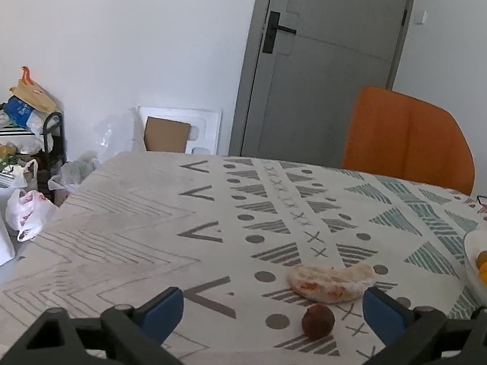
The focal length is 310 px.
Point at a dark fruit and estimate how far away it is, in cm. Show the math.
Location: (317, 320)
Edge pixels: (309, 337), (327, 306)
Size in the image = sqrt((327 - 309)^2 + (337 - 306)^2) = 36 px
True size: about 2.6 cm
Distance from the camera = focal length * true size / size in the image = 310 * 2.6 / 36 = 22.4 cm
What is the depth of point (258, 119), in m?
1.608
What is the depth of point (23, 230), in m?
1.030
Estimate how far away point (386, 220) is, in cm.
39.4
